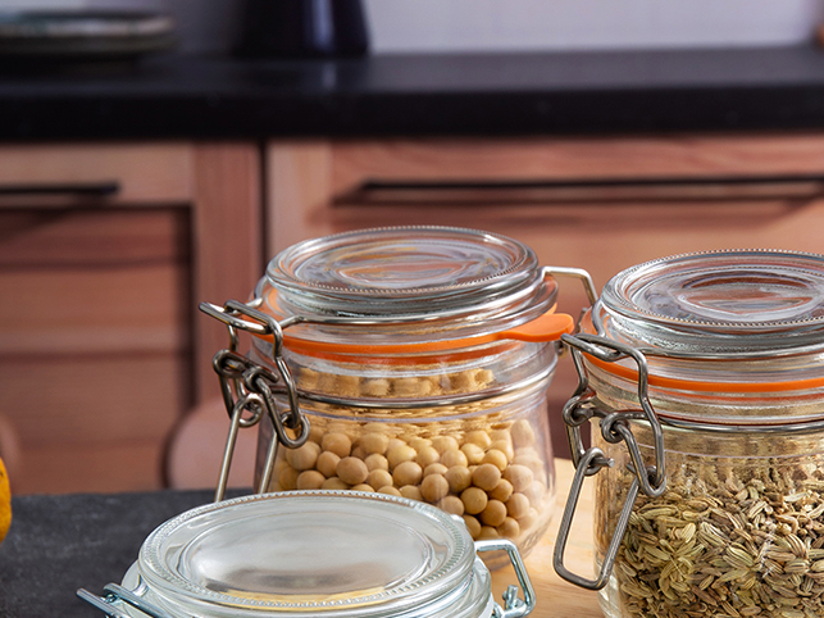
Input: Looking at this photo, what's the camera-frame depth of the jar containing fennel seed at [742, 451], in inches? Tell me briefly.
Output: Roughly 22.2 inches from the viewpoint.
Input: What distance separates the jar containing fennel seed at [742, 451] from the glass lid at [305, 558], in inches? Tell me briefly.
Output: Roughly 5.0 inches in a straight line.
